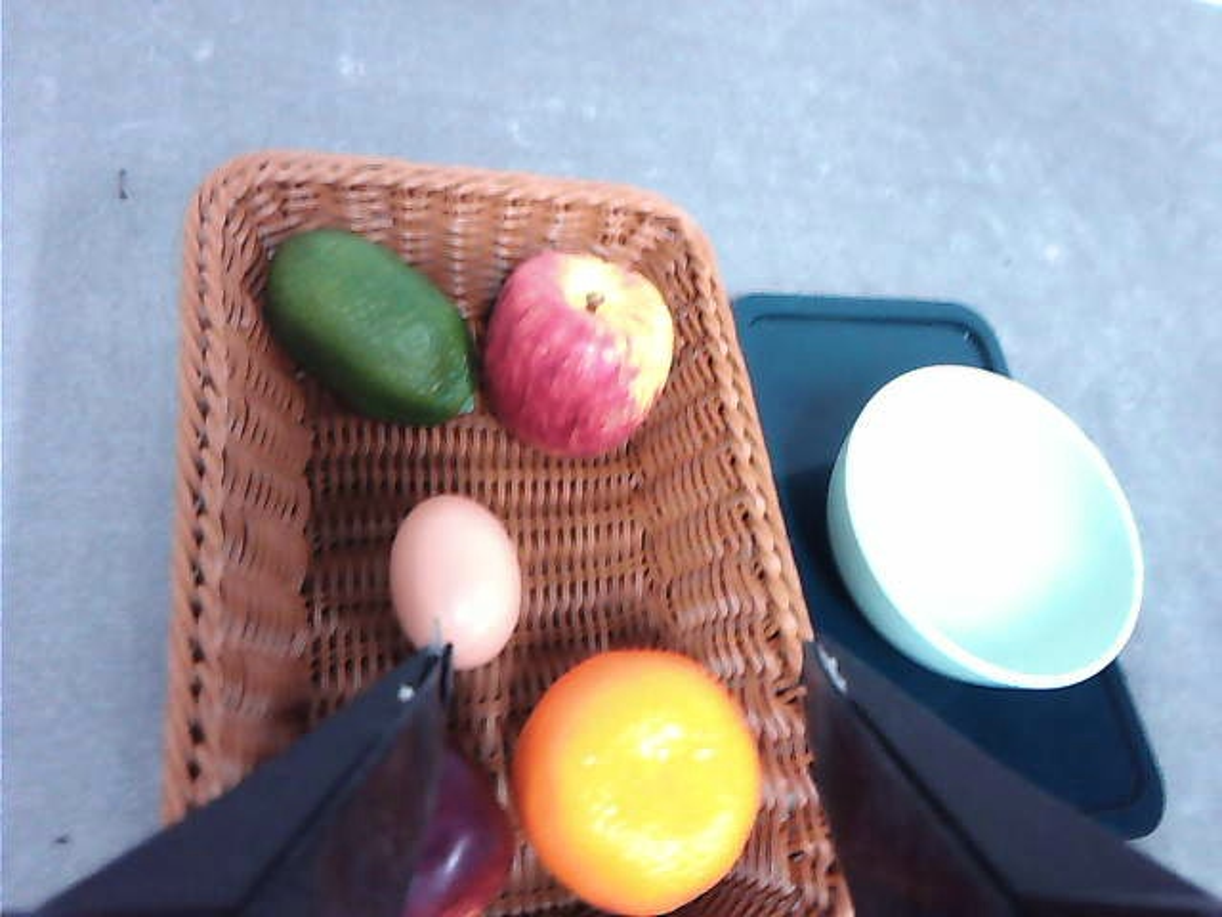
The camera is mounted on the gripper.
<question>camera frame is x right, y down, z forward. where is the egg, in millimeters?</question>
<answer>(-59, 38, 284)</answer>
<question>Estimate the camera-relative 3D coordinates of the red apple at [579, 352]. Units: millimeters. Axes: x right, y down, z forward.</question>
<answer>(-20, -37, 301)</answer>
